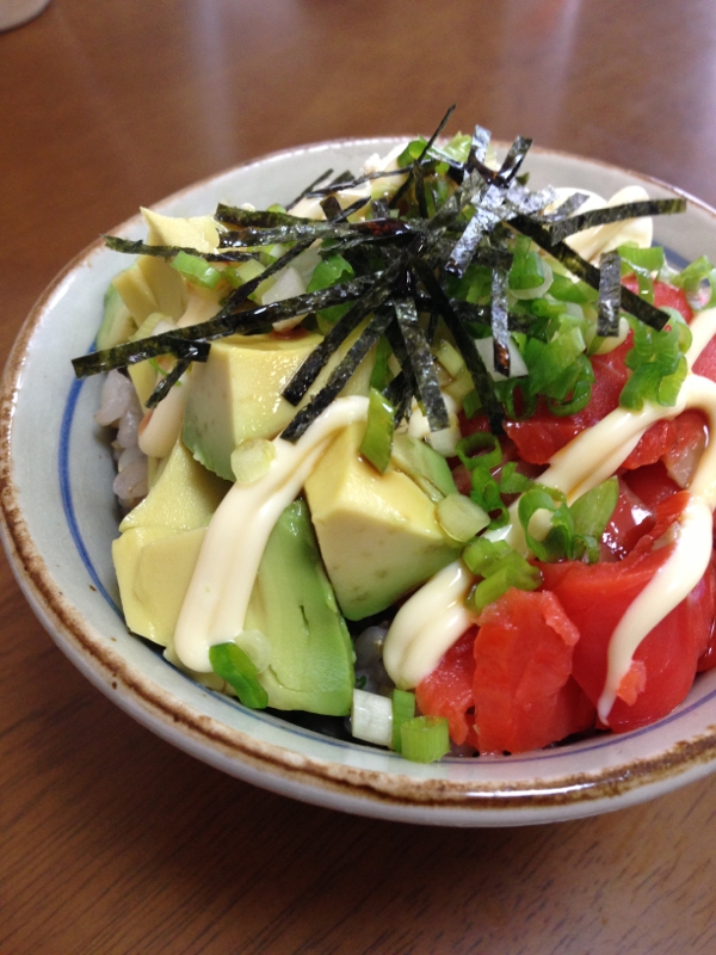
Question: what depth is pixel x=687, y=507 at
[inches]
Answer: 6.3

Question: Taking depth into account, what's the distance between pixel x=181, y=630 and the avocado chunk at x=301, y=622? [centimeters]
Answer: 1.9

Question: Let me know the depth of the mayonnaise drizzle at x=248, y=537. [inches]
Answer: 6.1

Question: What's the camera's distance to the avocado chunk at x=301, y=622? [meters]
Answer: 0.160

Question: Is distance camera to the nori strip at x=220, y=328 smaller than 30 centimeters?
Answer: yes

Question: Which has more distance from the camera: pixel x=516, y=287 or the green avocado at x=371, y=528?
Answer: pixel x=516, y=287

